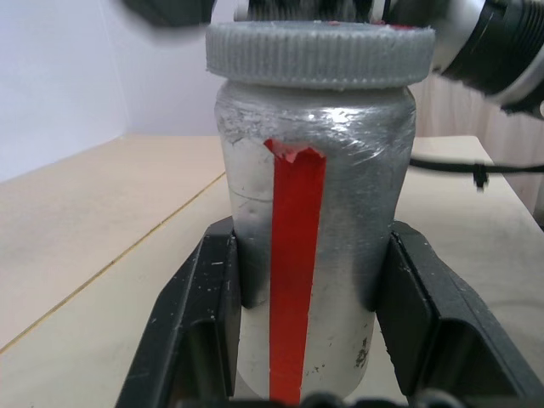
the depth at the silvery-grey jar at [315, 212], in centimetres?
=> ~6.4 centimetres
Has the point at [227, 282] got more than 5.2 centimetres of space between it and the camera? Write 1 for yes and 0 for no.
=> 1
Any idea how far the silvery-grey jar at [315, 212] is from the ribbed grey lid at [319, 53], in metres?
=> ~0.028 metres
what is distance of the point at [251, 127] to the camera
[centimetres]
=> ~6.3 centimetres
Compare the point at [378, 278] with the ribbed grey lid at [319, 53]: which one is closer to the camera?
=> the ribbed grey lid at [319, 53]
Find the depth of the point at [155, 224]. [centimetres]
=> ~34.4 centimetres
